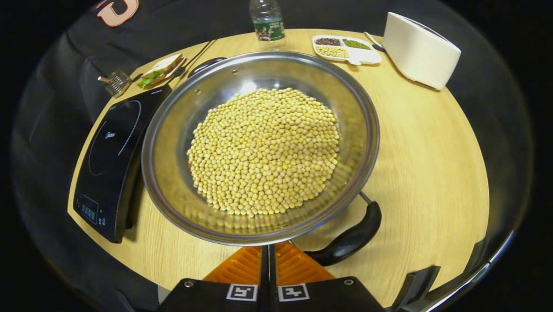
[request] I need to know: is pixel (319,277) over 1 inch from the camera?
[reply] yes
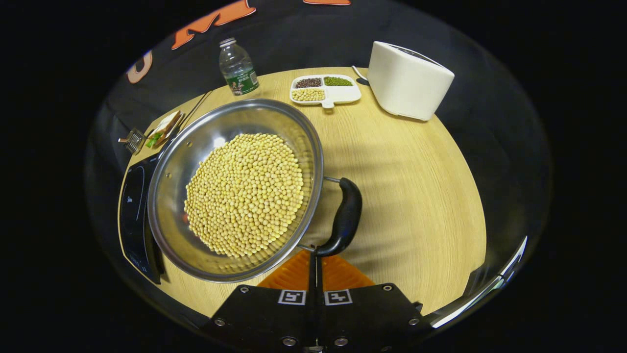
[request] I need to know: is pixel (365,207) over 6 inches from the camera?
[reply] yes
